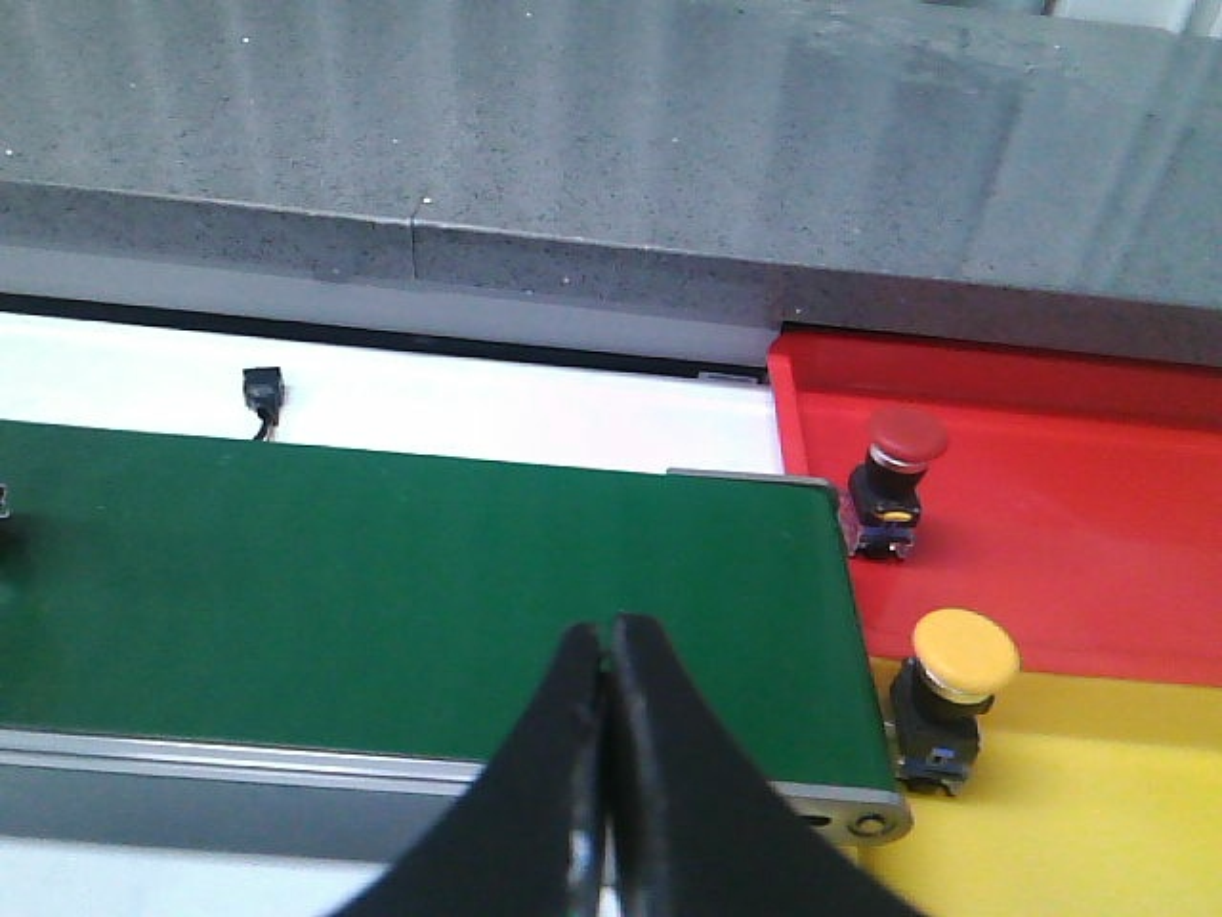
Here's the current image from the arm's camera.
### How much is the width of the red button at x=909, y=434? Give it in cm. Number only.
3.5

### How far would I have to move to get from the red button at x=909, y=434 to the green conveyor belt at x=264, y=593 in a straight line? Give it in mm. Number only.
294

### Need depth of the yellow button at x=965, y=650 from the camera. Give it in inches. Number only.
13.8

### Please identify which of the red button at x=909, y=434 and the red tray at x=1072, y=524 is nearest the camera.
red button

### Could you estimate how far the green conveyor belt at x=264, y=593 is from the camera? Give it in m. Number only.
0.355

